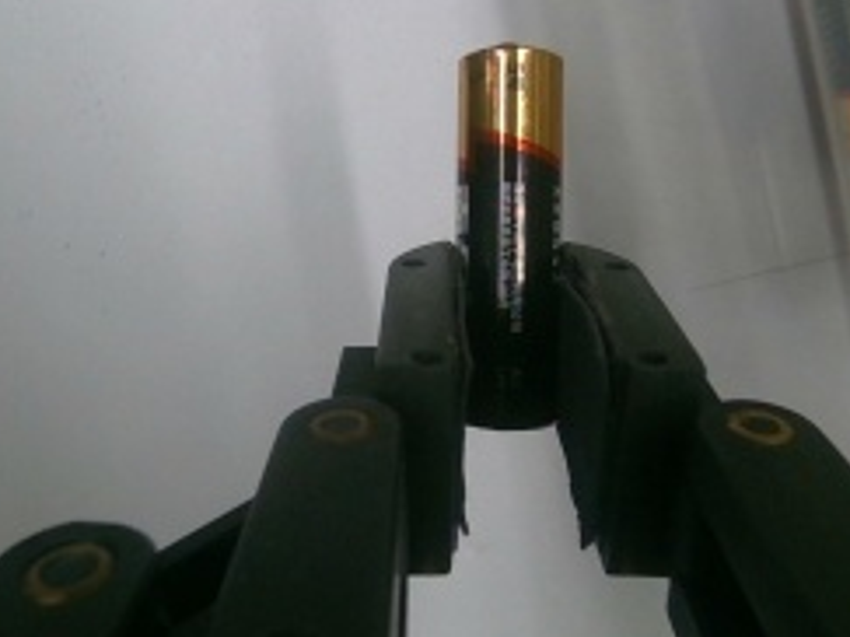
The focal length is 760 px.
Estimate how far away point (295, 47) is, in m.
0.178
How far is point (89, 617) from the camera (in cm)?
5.2
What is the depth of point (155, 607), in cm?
5.9
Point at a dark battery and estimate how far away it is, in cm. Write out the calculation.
Pixel: (505, 71)
Edge pixels: (459, 236), (557, 236)
Size in pixels = 557 − 459 = 98 px
True size ≈ 1.2 cm
Depth = focal length × true size / size in pixels = 760 × 1.2 / 98 = 9.3 cm
